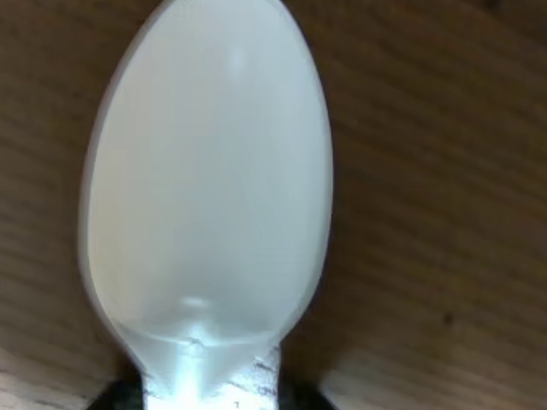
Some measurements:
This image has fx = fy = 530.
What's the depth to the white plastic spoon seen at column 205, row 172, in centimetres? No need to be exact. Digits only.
8
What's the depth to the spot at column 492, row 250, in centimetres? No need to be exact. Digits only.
10
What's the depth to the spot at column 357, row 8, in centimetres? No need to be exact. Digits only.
8
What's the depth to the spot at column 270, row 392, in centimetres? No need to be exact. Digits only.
10
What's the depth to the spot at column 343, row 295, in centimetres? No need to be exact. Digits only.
9
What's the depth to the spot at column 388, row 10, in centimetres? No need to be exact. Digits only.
8
